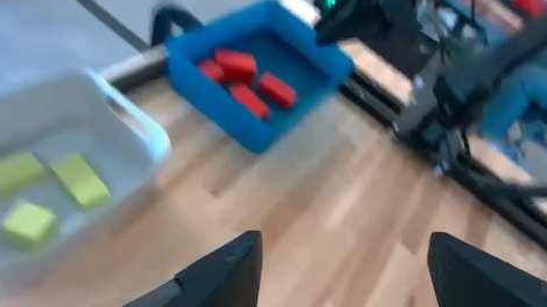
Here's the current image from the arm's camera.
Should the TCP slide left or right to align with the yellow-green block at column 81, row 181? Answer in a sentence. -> With the gripper as reference, the yellow-green block at column 81, row 181 sits to the left.
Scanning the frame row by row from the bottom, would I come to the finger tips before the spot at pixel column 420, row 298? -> No.
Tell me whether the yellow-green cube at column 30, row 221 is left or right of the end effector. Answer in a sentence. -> Measured against the claw, the yellow-green cube at column 30, row 221 lies left.
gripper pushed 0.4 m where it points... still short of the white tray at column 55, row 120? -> no
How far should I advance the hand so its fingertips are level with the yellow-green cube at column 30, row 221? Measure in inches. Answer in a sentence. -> Measured along the approach axis, the fingertips are short of the yellow-green cube at column 30, row 221 by 7.9 in.
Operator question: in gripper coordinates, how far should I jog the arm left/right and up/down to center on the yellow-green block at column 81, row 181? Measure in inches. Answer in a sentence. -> Aligning the claw with the yellow-green block at column 81, row 181 in the gripper frame takes 10.1 in to the left and 2.8 in down.
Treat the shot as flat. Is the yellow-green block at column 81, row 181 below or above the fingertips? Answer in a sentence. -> In the shot, the yellow-green block at column 81, row 181 is above the fingertips.
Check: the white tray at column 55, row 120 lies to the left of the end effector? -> yes
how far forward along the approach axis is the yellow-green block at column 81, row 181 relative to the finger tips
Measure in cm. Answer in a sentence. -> Ignoring sideways offset, the yellow-green block at column 81, row 181 is ahead of the fingertips along the tool axis by 26.3 cm.
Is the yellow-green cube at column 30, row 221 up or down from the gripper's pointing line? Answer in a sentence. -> To aim directly at the yellow-green cube at column 30, row 221, the end effector must shift, in its own frame, down.
